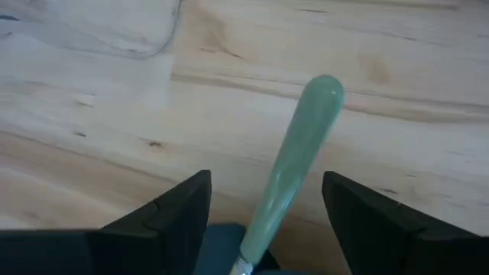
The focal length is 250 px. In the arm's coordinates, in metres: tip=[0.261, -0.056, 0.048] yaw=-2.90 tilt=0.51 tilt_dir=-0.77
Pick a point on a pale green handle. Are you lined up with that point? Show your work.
Pale green handle: pixel (299, 160)
Going straight down, the gripper lands at: (273, 178)
Offset right in the image ≈ 0.013 m
Offset up in the image ≈ 0.009 m
Image right, in the arm's axes = (cos(yaw), sin(yaw)) = (cos(-2.90), sin(-2.90)) = (-0.971, -0.239)
Image up, in the arm's axes = (-sin(yaw), cos(yaw)) = (0.239, -0.971)
Move = offset right · image right + offset up · image up = 0.013 · (-0.971, -0.239) + 0.009 · (0.239, -0.971) = (-0.010, -0.012) m
Goal = tip + move = (0.261, -0.056) + (-0.010, -0.012) = (0.251, -0.068) m
Distance to move = √((-0.010)² + (-0.012)²) = 0.016 m
Lined up (within 0.02 m)? 0.016 < 0.02, so yes
